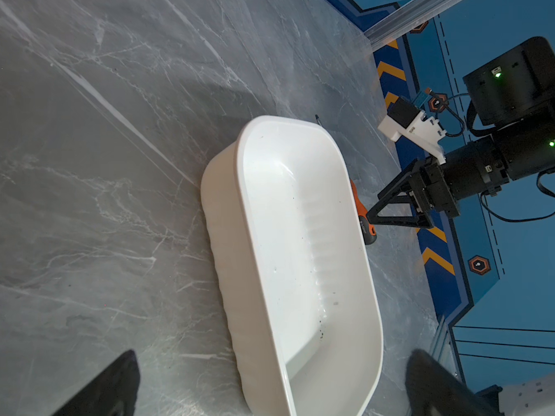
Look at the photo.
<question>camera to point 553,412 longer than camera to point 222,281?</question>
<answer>Yes.</answer>
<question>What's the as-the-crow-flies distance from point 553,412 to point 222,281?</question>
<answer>481 millimeters.</answer>
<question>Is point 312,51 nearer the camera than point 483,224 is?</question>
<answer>Yes.</answer>
